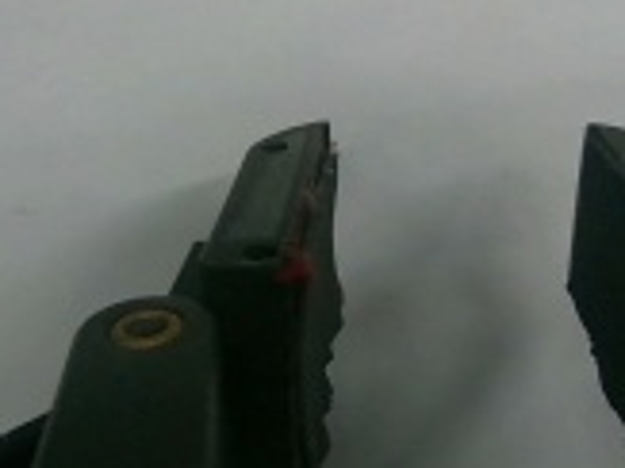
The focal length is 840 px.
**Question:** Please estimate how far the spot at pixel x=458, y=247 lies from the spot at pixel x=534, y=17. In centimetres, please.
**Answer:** 5

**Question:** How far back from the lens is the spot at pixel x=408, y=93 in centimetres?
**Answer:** 13

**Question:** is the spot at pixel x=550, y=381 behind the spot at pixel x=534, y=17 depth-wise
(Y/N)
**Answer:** N

